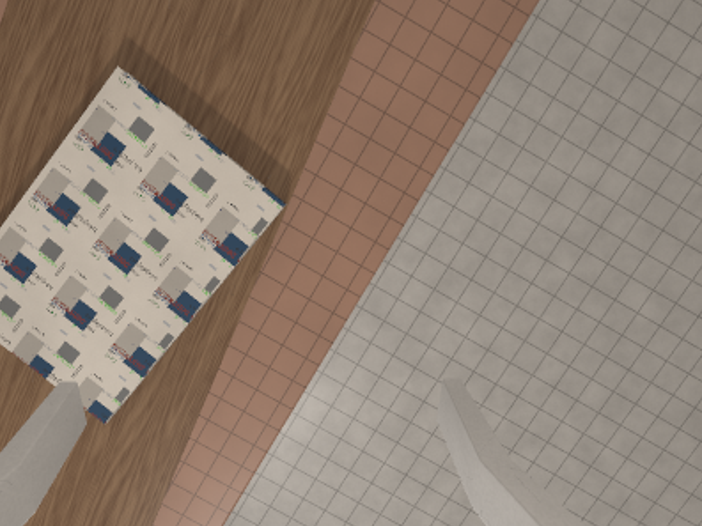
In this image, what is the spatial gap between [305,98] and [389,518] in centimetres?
101.4

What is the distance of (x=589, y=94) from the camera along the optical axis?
2.996 feet

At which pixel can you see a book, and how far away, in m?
(116, 247), 0.279 m

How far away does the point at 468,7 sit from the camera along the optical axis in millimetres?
287

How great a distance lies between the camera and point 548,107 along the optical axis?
2.989 feet

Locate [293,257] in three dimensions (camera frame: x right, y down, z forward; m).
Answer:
(-0.042, -0.004, 0.304)

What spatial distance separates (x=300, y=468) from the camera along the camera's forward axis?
3.269 feet

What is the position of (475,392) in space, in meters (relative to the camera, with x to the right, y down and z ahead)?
(0.261, 0.276, 0.997)

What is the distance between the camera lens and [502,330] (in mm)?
979

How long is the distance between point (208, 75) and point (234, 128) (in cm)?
3.8

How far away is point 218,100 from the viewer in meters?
0.283

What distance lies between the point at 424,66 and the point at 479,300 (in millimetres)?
736

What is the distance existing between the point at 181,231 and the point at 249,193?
0.051 meters

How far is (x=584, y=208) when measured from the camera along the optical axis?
949 millimetres

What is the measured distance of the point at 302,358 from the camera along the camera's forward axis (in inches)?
12.45
